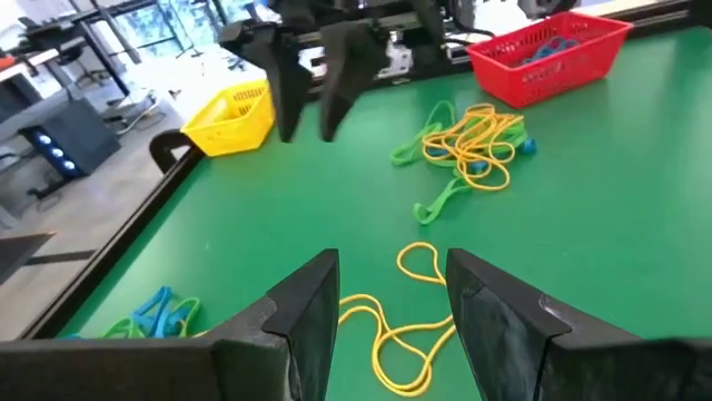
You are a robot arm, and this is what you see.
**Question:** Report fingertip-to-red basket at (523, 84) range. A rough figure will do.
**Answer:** 0.38 meters

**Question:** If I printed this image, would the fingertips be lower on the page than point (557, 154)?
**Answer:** yes

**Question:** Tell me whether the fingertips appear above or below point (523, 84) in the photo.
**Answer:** below

